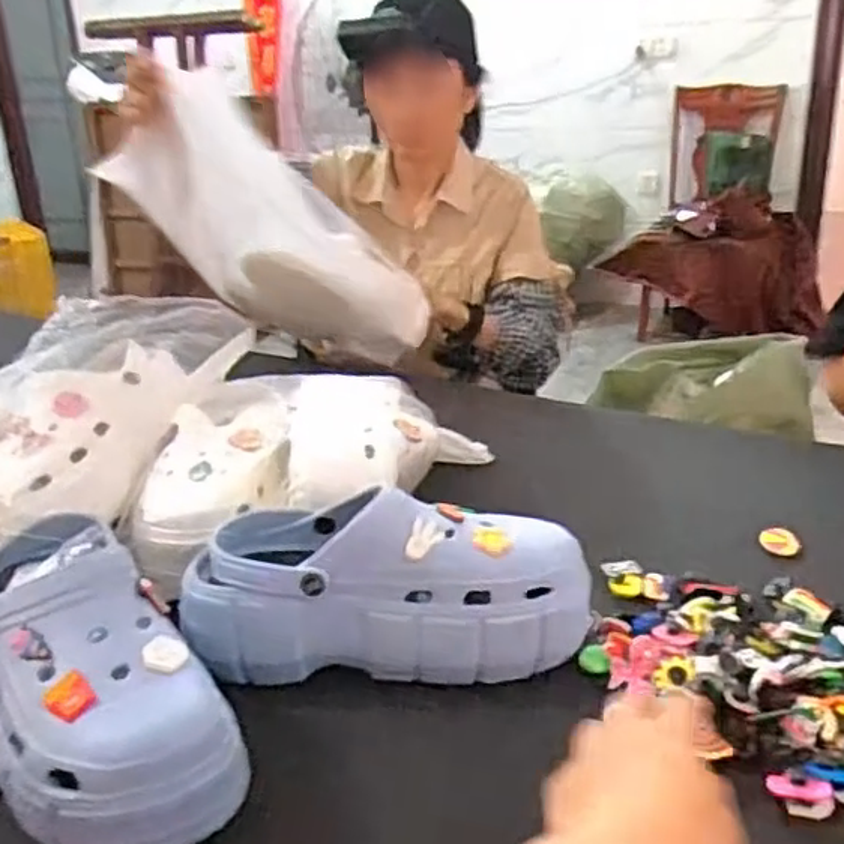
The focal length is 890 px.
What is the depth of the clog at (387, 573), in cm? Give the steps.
Opposite edges: (181, 586), (591, 586)
Real size ≈ 26.9 cm
Apparent size = 591 − 181 = 410 px
Depth = focal length × real size / apparent size = 890 × 26.9 / 410 = 58.4 cm
